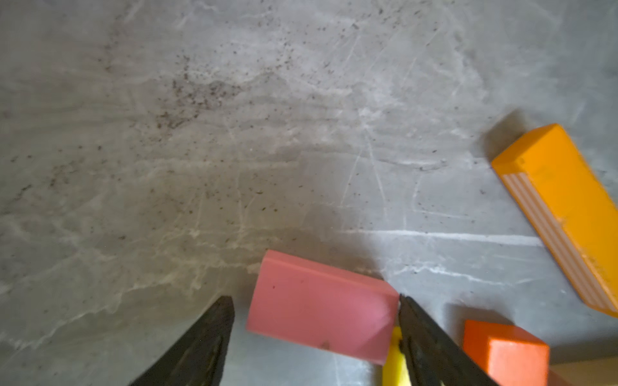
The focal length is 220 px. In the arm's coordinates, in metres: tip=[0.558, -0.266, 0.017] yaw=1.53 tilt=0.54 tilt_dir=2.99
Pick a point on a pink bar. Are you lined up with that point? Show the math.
Pink bar: pixel (317, 314)
Spot straight below the gripper: (311, 309)
Offset right in the picture ≈ 0.002 m
Offset up in the picture ≈ 0.004 m
Picture right, in the arm's axes = (cos(yaw), sin(yaw)) = (cos(1.53), sin(1.53)) = (0.041, 0.999)
Picture up, in the arm's axes = (-sin(yaw), cos(yaw)) = (-0.999, 0.041)
Move = offset right * picture right + offset up * picture up = 0.002 * (0.041, 0.999) + 0.004 * (-0.999, 0.041) = (-0.004, 0.002) m
Goal = tip + move = (0.558, -0.266) + (-0.004, 0.002) = (0.554, -0.264) m
Distance to move = sqrt((-0.004)^2 + 0.002^2) = 0.004 m
Lined up (within 0.02 m)? 0.004 < 0.02, so yes
